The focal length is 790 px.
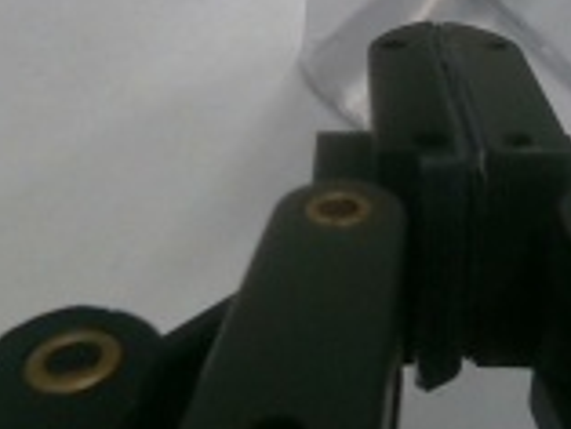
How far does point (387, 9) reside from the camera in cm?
16.0

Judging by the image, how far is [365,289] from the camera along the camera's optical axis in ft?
0.230

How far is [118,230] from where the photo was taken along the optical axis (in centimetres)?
14.6

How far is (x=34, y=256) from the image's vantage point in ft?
0.473

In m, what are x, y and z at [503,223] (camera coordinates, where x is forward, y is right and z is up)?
(0.086, 0.024, -0.001)

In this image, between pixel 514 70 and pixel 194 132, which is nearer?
pixel 514 70

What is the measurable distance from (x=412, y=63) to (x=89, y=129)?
0.068 metres

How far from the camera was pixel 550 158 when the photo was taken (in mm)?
85

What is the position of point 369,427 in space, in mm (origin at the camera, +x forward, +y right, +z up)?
(56, 6, -15)

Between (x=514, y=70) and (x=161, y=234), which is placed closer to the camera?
(x=514, y=70)

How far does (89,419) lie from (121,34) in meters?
0.108

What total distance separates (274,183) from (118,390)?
0.289ft

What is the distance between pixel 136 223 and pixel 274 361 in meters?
0.088

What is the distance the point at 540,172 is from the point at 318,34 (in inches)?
3.24

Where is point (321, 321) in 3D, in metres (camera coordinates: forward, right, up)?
(0.067, 0.003, -0.009)

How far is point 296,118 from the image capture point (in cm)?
15.3

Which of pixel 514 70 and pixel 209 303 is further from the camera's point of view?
pixel 209 303

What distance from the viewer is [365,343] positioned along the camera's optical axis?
64mm

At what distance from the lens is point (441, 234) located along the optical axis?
87 millimetres

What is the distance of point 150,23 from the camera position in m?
0.157
